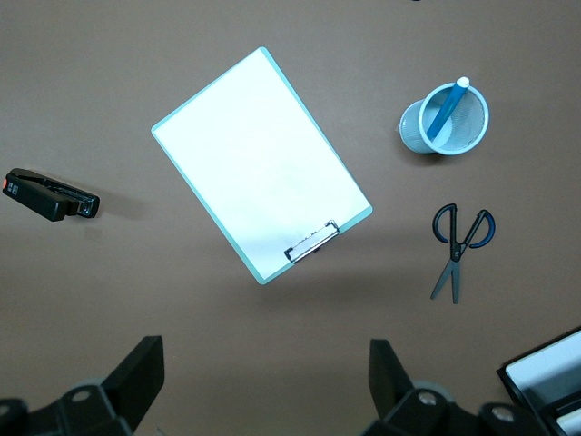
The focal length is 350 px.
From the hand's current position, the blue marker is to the right.
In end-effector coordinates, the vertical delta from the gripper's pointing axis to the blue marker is 190 mm up.
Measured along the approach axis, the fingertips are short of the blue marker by 278 mm.
